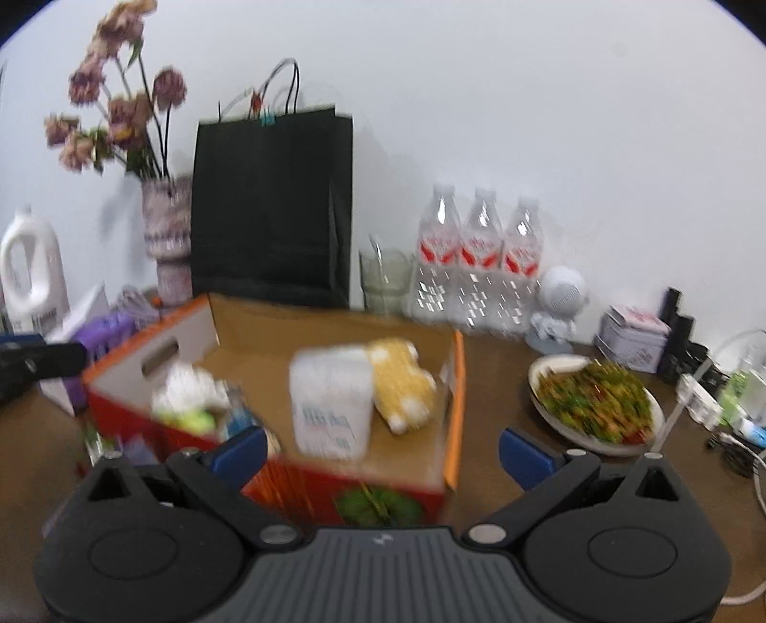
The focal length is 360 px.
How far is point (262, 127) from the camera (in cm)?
43.2
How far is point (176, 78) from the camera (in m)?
0.346
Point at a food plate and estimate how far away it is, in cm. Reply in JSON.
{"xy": [554, 362], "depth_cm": 42.3}
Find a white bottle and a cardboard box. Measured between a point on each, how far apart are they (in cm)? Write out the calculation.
White bottle: at (429, 293), depth ≈ 55.1 cm
Cardboard box: at (245, 342), depth ≈ 45.0 cm
Gap in the image plane ≈ 26.7 cm
Depth gap = 55.1 - 45.0 = 10.1 cm
Total distance = sqrt(gap in the image plane^2 + depth gap^2) = sqrt(26.7^2 + 10.1^2) = 28.5 cm
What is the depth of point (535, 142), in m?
0.446
